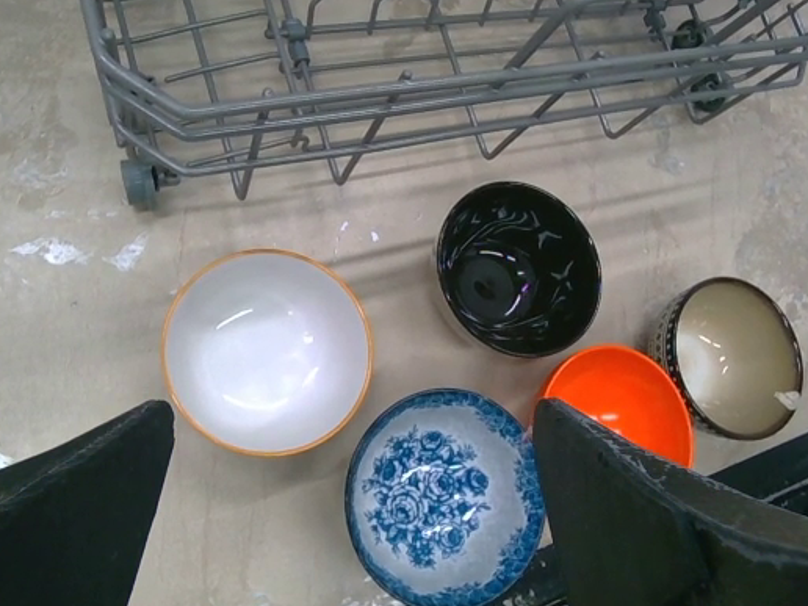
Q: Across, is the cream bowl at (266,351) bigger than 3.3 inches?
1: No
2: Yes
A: 2: Yes
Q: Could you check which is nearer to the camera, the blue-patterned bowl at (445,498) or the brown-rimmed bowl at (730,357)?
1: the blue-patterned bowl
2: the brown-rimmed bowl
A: 1: the blue-patterned bowl
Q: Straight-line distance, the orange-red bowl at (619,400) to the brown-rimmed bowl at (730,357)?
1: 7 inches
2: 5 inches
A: 2: 5 inches
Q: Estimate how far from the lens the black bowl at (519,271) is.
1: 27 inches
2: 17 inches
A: 2: 17 inches
